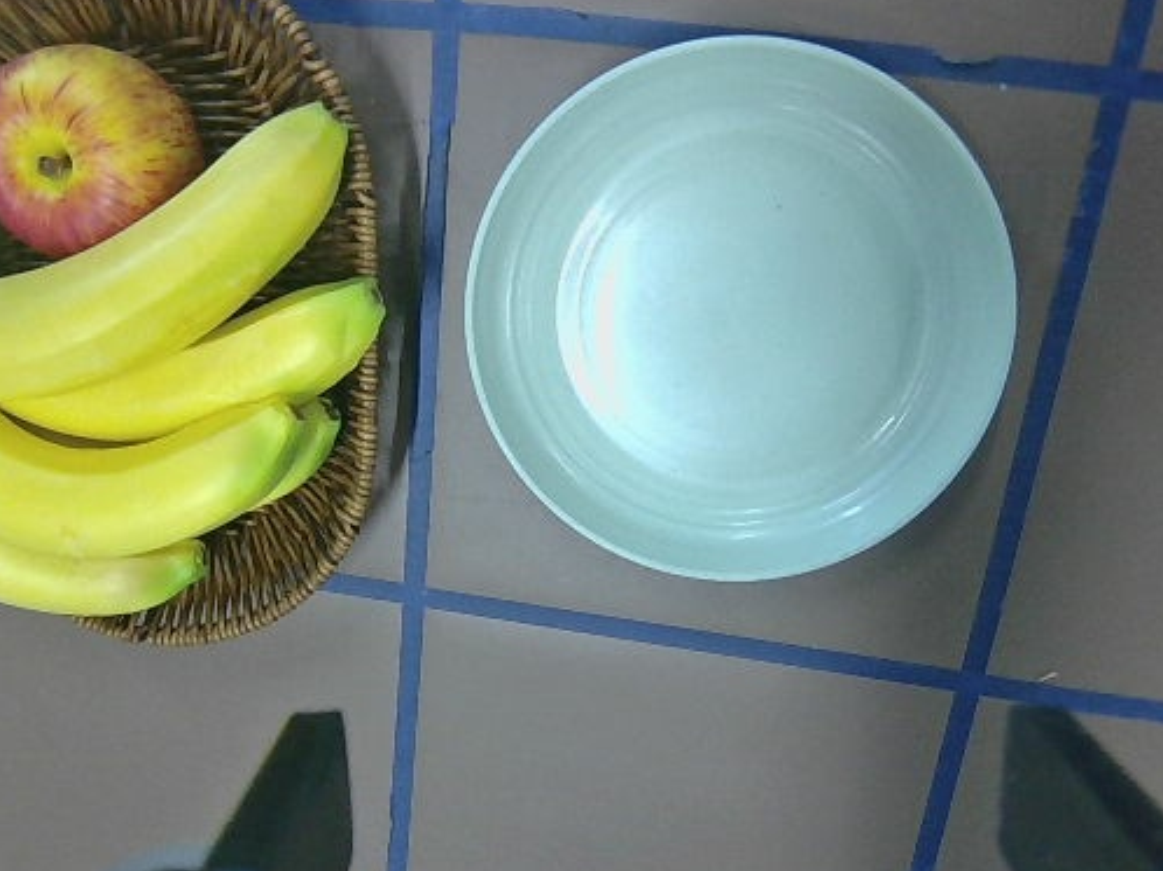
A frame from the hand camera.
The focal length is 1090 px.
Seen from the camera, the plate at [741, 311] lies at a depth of 408 mm.
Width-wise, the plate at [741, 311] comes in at 196 mm.
